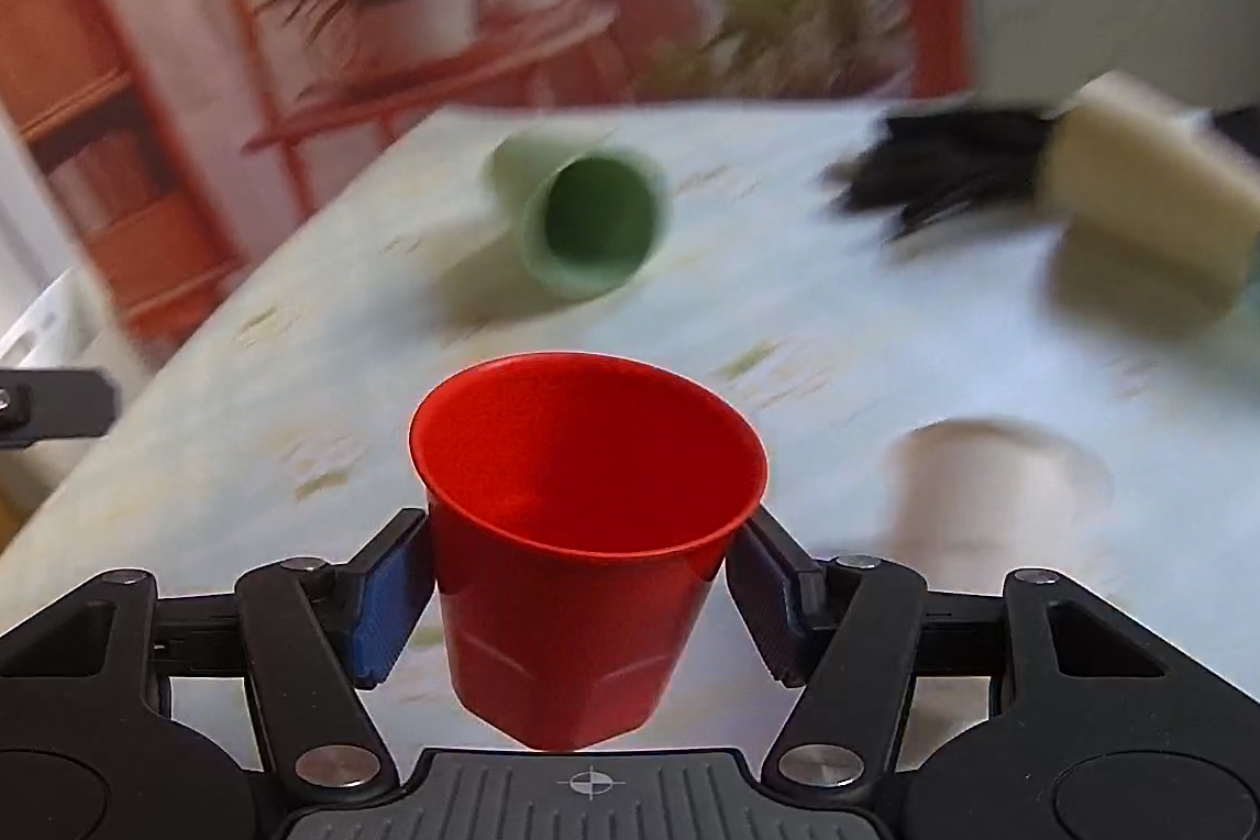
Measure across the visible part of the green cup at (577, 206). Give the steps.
Physical size ≈ 7.7 cm
Opposite edges: (511, 234), (659, 173)
Size in pixels = sqrt((659 - 511)^2 + (234 - 173)^2) = 160 px
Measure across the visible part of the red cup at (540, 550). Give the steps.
Physical size ≈ 6.8 cm
Opposite edges: (463, 704), (635, 362)
Size in pixels = sqrt((635 - 463)^2 + (704 - 362)^2) = 383 px
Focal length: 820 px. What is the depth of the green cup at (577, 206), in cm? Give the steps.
Depth = focal length * physical size / size in pixels = 820 * 7.7 / 160 = 39.5 cm
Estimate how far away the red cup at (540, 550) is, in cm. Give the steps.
Depth = focal length * physical size / size in pixels = 820 * 6.8 / 383 = 14.6 cm
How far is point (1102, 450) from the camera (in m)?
0.252
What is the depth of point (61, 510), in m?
0.385
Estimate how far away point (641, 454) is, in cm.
14.7
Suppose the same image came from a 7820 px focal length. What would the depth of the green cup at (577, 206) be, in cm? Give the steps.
Depth = focal length * physical size / size in pixels = 7820 * 7.7 / 160 = 376.3 cm
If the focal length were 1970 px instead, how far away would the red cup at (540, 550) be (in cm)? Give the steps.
Depth = focal length * physical size / size in pixels = 1970 * 6.8 / 383 = 35.0 cm
